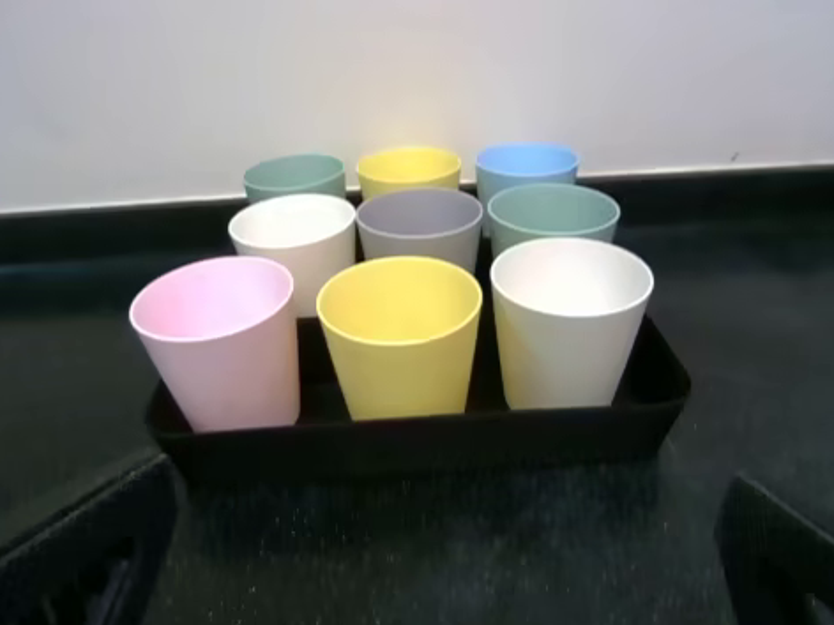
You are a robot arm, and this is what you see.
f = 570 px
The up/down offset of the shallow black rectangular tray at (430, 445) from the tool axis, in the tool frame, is 0.10 m down.
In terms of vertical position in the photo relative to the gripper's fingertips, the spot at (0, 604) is further down.
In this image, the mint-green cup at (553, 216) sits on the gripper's right.
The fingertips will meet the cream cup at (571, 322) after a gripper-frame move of 0.06 m right, 0.04 m down and 0.15 m forward.
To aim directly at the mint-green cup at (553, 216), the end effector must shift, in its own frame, down.
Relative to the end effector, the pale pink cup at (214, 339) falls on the left.
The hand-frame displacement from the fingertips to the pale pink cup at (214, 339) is 0.10 m left, 0.04 m down and 0.14 m forward.
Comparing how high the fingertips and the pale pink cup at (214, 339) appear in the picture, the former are lower.
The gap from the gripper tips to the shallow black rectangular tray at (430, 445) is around 0.18 m.
